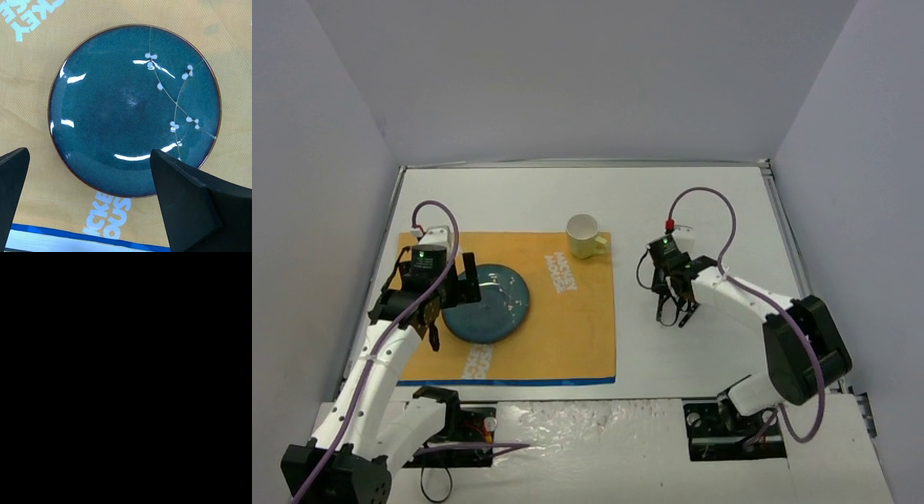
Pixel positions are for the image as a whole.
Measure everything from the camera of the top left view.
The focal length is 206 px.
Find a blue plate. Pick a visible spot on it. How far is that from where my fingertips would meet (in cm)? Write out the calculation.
Where the fingertips would meet: pixel (89, 152), depth ≈ 14.9 cm
Blue plate: pixel (130, 105), depth ≈ 27.1 cm
Ahead = object depth − fingertip depth = 27.1 − 14.9 = 12.2 cm
Right of the fingertips ≈ 5.0 cm
Down from the fingertips ≈ -4.9 cm
Total distance = √(ahead² + right² + down²) = √(12.2² + 5.0² + (-4.9)²) = 14.1 cm
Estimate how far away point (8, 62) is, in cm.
26.9
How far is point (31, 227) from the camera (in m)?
0.298
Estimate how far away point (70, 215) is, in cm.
29.4
